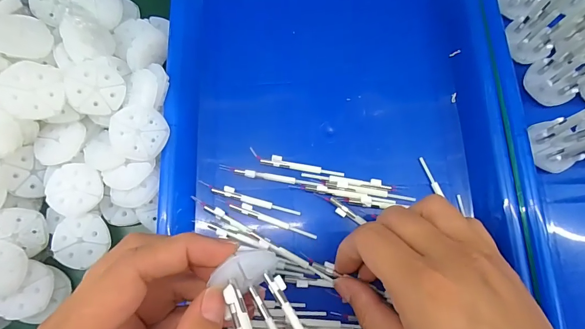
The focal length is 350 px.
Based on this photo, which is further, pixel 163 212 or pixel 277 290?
pixel 163 212

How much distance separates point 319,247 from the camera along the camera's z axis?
0.255 meters

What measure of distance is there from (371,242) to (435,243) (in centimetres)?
3.5

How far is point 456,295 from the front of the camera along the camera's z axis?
0.163 meters

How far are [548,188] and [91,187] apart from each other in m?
0.337

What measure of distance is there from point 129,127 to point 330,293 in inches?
7.15

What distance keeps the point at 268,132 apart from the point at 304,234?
0.085 metres

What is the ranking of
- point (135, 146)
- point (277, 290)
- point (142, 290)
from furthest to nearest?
point (135, 146), point (277, 290), point (142, 290)

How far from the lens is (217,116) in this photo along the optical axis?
0.923 feet

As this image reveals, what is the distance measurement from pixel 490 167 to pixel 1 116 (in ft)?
1.122

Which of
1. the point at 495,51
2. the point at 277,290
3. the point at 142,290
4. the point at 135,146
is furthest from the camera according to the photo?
the point at 495,51

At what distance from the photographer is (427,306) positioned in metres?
0.164

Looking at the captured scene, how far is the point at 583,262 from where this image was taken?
0.250 meters

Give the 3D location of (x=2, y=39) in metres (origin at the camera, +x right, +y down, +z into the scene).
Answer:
(-0.203, -0.087, 0.244)

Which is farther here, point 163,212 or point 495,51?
point 495,51

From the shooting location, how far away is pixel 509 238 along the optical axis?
23.7cm

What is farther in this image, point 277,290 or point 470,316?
point 277,290

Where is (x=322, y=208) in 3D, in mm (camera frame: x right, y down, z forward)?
(22, 33, 259)

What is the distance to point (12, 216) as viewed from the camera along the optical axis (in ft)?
0.800

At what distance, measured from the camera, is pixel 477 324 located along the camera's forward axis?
6.16 inches

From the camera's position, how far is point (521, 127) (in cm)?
24.7

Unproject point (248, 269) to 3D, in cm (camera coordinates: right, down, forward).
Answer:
(-2.3, 5.5, 18.2)

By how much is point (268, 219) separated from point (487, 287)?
144 millimetres
